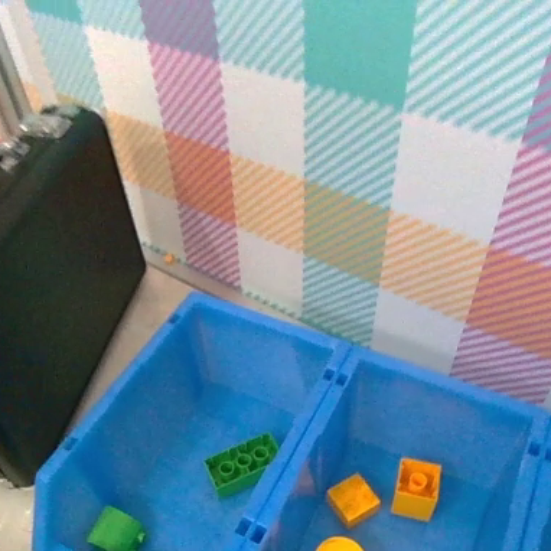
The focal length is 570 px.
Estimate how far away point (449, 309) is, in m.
0.509
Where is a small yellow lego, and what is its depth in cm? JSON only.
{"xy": [354, 501], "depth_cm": 46.1}
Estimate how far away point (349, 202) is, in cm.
49.9
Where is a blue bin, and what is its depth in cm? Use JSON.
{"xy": [228, 374], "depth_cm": 54.6}
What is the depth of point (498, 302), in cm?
47.2
